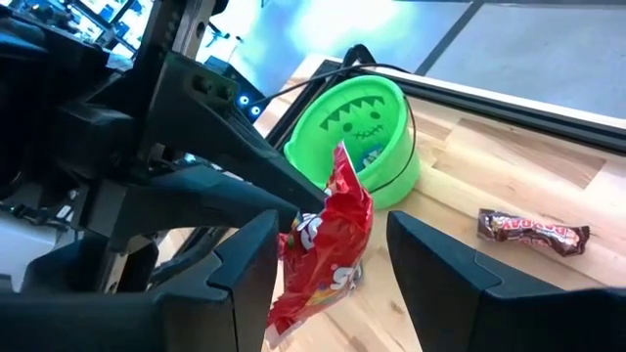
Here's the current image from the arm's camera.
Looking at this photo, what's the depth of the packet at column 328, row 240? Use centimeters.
10.0
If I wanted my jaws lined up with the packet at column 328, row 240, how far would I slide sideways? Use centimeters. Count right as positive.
-0.5
